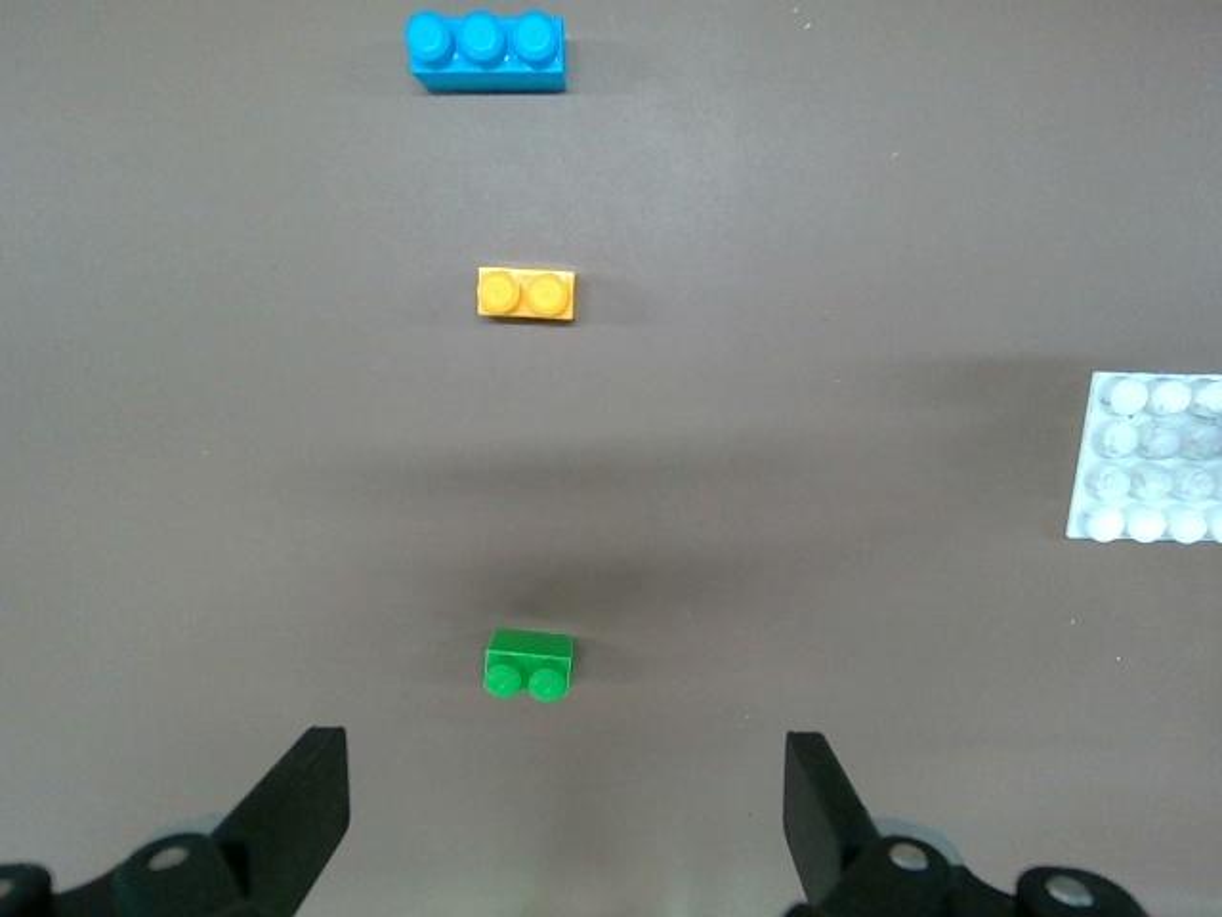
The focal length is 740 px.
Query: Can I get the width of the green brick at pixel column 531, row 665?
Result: approx. 6.2 centimeters
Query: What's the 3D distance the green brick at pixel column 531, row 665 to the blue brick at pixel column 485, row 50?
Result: approx. 40.5 centimeters
